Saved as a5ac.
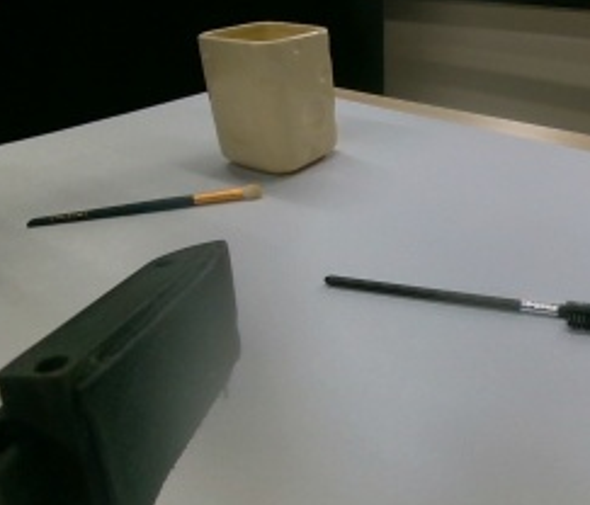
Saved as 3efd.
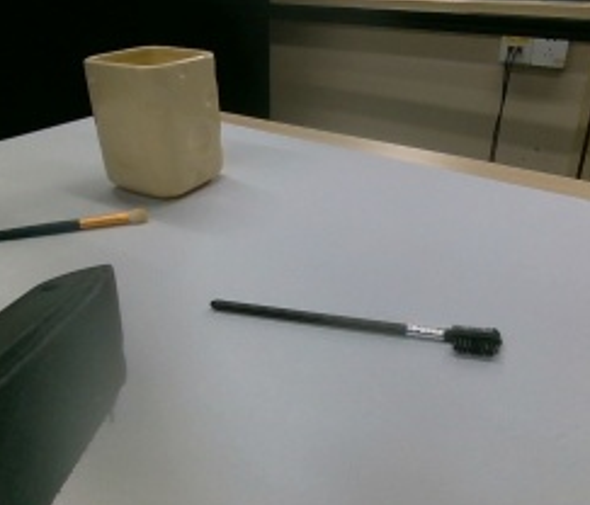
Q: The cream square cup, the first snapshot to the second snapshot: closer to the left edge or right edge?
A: left edge
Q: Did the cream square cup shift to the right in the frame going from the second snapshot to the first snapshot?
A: yes
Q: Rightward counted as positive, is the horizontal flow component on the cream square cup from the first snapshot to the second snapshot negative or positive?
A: negative
